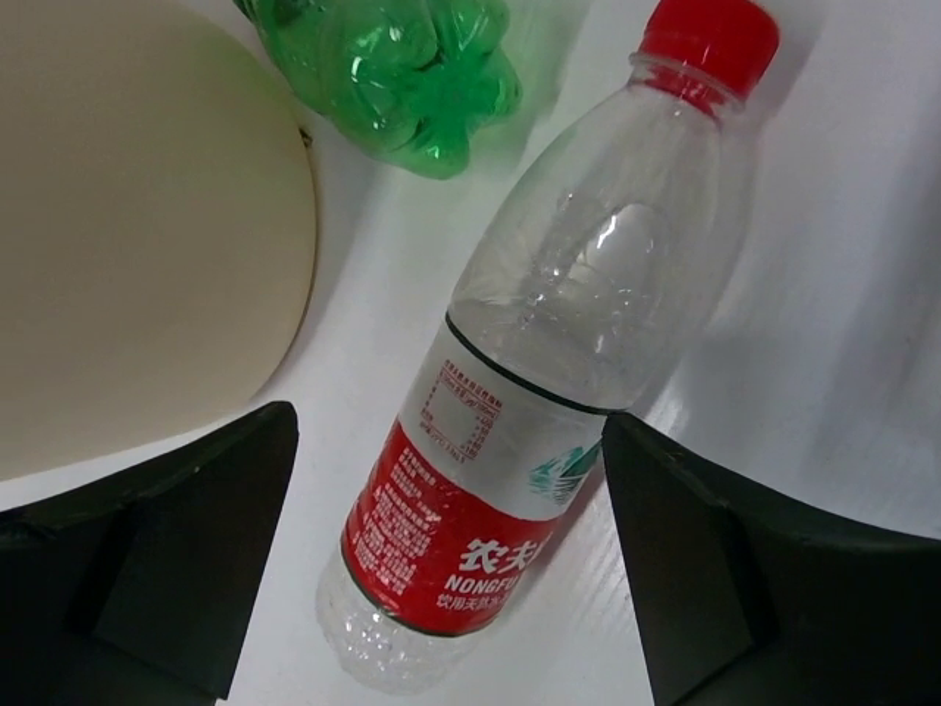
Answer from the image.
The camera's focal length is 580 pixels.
Q1. How far ahead along the tool axis is the labelled bottle at pixel <603, 264> from the TCP? Give it in centimeters. Reply in plain English.
A1. About 2.9 cm, forward only.

Q2. Should the end effector go left or right so it's aligned with the labelled bottle at pixel <603, 264>? Reply in plain English.
A2. For the labelled bottle at pixel <603, 264>, it's right.

Q3. Gripper needs to go left or right to reach the red cap? Reply in plain English.
A3. For the red cap, it's right.

Q4. teleop check: sideways distance from claw to the green bottle at pixel <409, 77>? Give it in centimeters. Reply in plain English.
A4. For the green bottle at pixel <409, 77>: 1.3 cm to the left.

Q5. What's the approach distance from the fingertips to the green bottle at pixel <409, 77>? Give it in centimeters. Reply in plain English.
A5. About 8.7 cm along the axis.

Q6. How far into the scene is the red cap, counting from the camera? Give it in centimeters. Reply in plain English.
A6. 13.4 cm, roughly.

